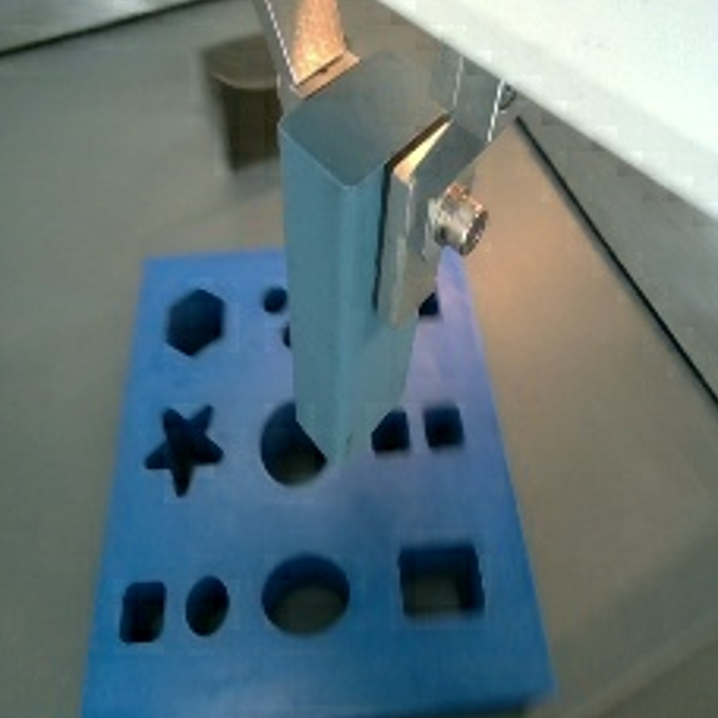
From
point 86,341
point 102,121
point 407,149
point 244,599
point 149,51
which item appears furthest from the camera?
point 149,51

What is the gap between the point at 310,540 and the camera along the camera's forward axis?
266 millimetres

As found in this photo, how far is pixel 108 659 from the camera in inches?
9.23

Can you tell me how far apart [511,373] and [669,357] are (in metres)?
0.124

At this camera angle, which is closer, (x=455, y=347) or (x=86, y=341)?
(x=455, y=347)

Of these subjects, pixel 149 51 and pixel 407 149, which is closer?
pixel 407 149

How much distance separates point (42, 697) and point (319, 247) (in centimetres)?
27.6

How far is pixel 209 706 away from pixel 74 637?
0.114m

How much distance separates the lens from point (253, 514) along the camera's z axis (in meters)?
0.270

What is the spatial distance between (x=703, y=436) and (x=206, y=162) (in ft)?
1.457

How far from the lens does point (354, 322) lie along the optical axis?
0.479 ft

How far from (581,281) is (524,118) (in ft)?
0.509

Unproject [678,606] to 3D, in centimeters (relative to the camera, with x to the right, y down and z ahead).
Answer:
(19.5, 11.4, 31.1)

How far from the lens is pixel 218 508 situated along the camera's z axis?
0.886 ft

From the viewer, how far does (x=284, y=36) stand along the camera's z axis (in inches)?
4.71

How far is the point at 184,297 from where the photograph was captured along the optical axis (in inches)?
13.12

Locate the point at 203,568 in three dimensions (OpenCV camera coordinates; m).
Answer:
(-0.082, 0.083, 0.256)

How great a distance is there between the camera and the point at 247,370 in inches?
12.17

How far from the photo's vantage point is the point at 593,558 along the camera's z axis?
1.053ft

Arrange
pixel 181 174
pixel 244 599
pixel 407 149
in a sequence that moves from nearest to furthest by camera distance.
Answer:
pixel 407 149
pixel 244 599
pixel 181 174

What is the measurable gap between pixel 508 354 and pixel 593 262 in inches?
4.40

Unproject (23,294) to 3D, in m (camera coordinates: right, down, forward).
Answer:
(-0.278, -0.040, 0.390)

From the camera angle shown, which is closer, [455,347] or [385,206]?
[385,206]
